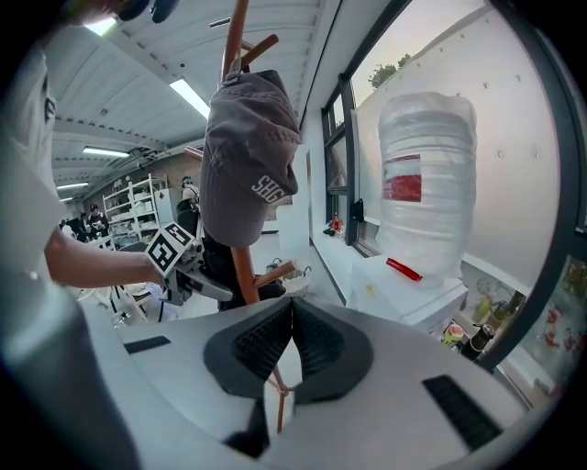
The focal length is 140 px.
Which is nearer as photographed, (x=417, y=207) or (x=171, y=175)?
(x=417, y=207)

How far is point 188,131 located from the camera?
2.454m

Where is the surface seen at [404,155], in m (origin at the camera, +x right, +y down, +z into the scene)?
(0.239, -0.164, 0.230)

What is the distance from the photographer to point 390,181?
29.4cm

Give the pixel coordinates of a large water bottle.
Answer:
(427,175)

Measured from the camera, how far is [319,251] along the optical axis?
230.6cm

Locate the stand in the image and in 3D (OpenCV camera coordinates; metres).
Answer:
[241,258], at (-0.089, 0.046, 0.225)

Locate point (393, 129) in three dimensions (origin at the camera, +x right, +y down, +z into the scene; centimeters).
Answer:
(22.6, -23.3, 23.5)

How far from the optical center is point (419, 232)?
247 millimetres

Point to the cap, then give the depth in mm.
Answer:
[243, 155], 129 mm

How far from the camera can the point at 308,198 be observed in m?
2.574

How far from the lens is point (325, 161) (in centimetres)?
234.5

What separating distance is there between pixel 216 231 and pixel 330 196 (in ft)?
8.430

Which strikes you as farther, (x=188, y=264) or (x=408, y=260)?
(x=408, y=260)

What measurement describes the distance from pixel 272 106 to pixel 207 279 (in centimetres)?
28.6

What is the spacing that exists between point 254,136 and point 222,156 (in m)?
0.043

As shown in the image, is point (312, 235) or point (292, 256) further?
point (312, 235)

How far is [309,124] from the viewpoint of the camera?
2144 millimetres

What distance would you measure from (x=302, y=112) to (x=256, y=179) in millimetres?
3244

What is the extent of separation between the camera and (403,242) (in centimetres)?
29.2
